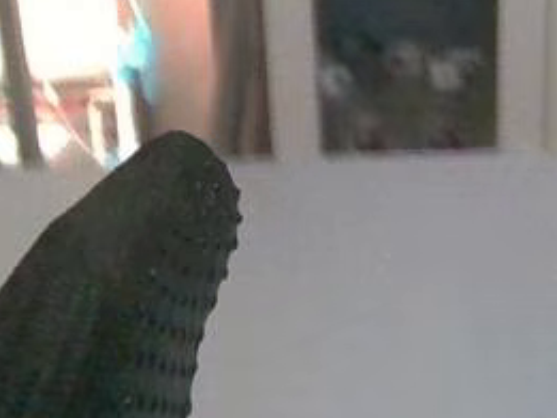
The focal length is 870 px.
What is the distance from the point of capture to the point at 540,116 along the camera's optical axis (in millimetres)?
1012

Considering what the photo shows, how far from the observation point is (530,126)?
3.330 feet

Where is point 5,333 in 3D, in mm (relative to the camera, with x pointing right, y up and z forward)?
(-21, -9, 71)

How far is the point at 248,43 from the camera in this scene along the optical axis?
1257 mm

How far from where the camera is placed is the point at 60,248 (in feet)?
0.256

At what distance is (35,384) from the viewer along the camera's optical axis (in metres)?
0.067

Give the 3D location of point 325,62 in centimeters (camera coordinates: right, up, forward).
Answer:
(5.4, 17.2, 101.0)

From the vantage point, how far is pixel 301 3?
966 mm

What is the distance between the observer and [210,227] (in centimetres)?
10.1

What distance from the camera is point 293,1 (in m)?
0.965

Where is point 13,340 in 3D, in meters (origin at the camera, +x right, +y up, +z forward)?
(-0.020, -0.010, 0.070)

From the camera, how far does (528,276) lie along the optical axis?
0.444 metres
